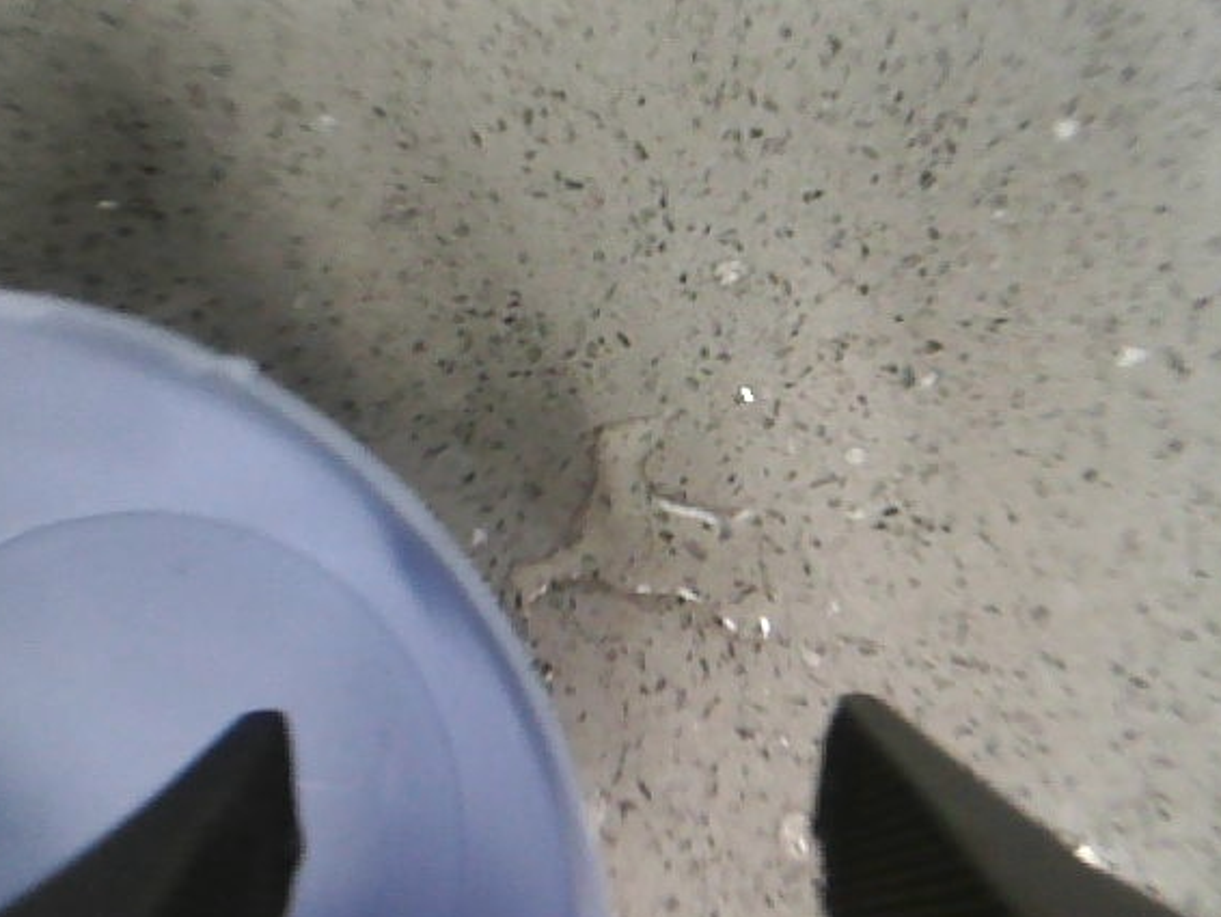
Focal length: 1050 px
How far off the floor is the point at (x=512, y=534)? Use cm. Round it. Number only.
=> 0
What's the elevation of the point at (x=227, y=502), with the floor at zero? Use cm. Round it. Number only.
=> 2
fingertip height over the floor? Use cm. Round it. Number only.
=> 6
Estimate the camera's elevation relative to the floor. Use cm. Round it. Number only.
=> 18
